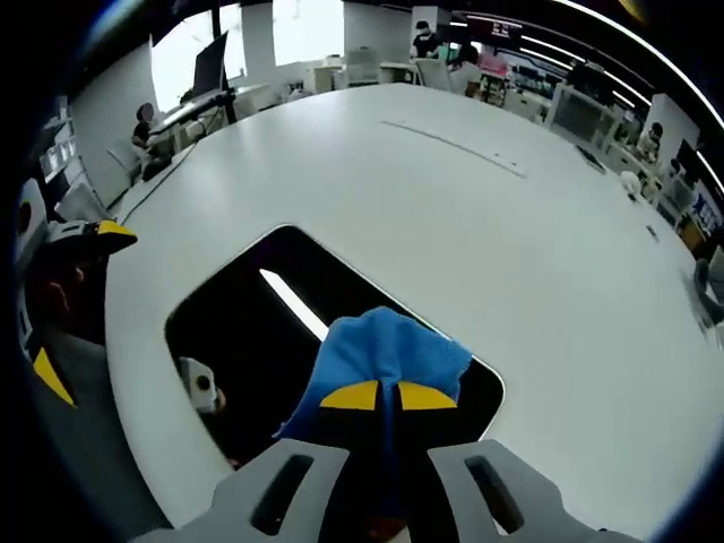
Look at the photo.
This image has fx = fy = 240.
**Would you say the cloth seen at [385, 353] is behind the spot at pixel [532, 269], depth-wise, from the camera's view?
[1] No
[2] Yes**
1

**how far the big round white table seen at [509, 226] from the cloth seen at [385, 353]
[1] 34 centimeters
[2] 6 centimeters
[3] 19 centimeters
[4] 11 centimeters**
3

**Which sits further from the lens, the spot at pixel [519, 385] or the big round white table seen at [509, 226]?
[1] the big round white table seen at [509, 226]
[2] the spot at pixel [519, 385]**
1

